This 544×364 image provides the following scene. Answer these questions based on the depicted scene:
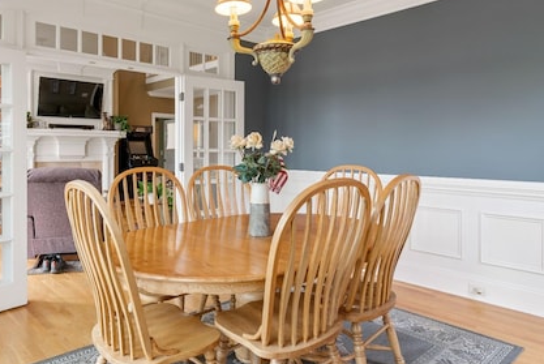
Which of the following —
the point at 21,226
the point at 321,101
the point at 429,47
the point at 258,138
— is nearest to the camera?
the point at 258,138

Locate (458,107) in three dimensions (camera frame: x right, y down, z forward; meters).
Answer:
(1.53, -0.63, 3.61)

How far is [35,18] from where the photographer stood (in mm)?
3007

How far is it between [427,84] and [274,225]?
2.12 metres

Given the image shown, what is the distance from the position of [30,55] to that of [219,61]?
196cm

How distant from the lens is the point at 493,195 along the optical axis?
3.46 m

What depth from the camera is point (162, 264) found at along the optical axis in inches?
66.6

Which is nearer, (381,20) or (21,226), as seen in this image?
(21,226)

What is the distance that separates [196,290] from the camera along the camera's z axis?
157 cm

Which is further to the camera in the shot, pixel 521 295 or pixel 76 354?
pixel 521 295

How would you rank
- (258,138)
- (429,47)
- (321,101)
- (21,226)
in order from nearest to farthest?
(258,138)
(21,226)
(429,47)
(321,101)

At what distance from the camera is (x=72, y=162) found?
672 centimetres

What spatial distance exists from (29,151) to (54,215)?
10.2 feet

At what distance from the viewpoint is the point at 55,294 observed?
3341 mm

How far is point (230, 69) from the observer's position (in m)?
4.55

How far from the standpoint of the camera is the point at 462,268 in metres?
3.65

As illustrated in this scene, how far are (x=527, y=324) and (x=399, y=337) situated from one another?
3.27 ft

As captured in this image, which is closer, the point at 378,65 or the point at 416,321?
the point at 416,321

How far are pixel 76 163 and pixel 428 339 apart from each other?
602cm

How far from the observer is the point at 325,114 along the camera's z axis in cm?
451

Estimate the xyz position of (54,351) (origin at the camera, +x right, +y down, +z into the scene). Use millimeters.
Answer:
(-1296, 1003, 2445)

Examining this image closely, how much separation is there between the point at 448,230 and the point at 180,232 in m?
2.44

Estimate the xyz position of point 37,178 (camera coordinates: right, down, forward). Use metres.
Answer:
(-2.20, -0.04, 3.73)
